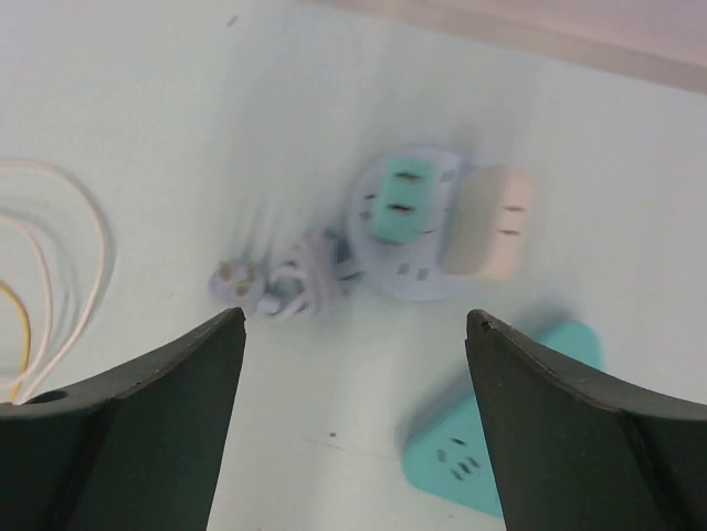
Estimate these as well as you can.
On the horizontal axis of the image, the round lavender socket located at (411, 239) is positioned relative to the gripper on the right.
In image coordinates, the gripper lies on the following side of the beige plug located at (489, 226): left.
Looking at the gripper, you'd find the green plug located at (396, 201) off to the right in this shot.
